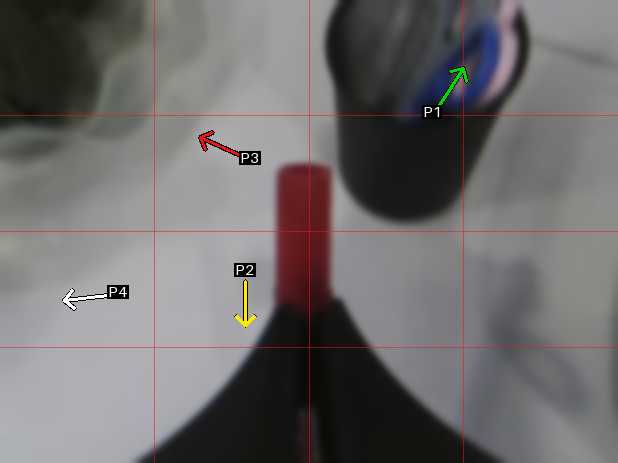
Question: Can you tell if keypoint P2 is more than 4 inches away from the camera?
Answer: Yep

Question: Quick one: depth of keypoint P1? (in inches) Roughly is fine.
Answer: 8 inches

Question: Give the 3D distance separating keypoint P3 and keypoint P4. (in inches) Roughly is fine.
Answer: 5 inches

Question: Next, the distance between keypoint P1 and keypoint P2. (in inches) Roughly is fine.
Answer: 7 inches

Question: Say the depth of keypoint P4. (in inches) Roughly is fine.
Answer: 11 inches

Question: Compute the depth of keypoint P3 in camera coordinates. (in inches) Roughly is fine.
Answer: 12 inches

